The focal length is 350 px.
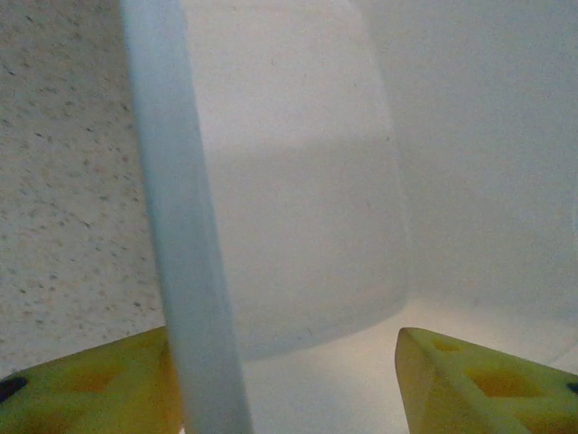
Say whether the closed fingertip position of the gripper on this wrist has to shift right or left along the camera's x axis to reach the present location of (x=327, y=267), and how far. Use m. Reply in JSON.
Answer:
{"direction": "right", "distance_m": 0.024}

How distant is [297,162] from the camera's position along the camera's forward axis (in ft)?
0.733

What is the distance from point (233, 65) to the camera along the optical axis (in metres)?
0.209

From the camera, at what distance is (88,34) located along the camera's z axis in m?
0.235

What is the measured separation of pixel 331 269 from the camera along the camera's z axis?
0.762ft

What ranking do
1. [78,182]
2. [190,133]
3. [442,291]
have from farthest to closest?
1. [442,291]
2. [78,182]
3. [190,133]

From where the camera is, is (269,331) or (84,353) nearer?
(84,353)

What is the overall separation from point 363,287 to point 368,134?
10.6 centimetres

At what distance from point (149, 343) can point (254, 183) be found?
14.3cm

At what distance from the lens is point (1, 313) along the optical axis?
201 millimetres

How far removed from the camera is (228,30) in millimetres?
210

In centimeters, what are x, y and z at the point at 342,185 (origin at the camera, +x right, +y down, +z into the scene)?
(3.6, -2.1, 23.7)

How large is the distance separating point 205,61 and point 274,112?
4.9 centimetres

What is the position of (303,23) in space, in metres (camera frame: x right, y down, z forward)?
(0.010, -0.126, 0.229)

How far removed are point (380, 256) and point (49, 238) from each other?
215mm

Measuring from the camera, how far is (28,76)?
0.721 feet

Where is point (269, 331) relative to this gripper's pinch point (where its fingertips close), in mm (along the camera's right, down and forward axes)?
(-13, 36, 121)

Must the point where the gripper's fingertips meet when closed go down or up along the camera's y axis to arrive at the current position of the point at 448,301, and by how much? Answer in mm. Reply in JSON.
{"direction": "down", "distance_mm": 27}

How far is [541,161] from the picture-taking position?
8.23 inches

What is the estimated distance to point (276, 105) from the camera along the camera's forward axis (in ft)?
0.719

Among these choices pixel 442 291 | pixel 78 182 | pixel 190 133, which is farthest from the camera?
pixel 442 291

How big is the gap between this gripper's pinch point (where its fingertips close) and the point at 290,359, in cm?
13.4

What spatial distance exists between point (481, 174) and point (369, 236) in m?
0.086

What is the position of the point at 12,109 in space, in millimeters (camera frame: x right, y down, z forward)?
(-171, -66, 215)

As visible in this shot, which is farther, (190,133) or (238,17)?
(238,17)

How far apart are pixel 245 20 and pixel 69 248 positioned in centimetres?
17.8

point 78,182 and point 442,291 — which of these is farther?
point 442,291
